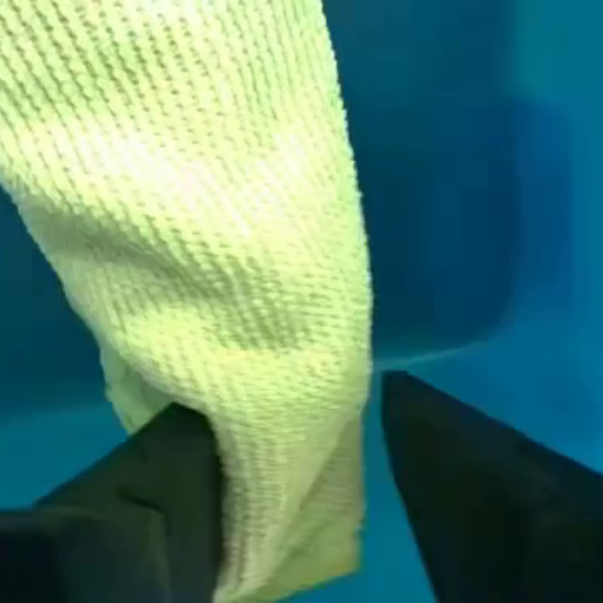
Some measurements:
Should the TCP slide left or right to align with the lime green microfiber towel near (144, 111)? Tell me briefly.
The lime green microfiber towel near (144, 111)? left.
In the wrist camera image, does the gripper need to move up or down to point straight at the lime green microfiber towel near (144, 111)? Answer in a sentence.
Shift up.
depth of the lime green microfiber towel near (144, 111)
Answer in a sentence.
I'd estimate 71 millimeters.
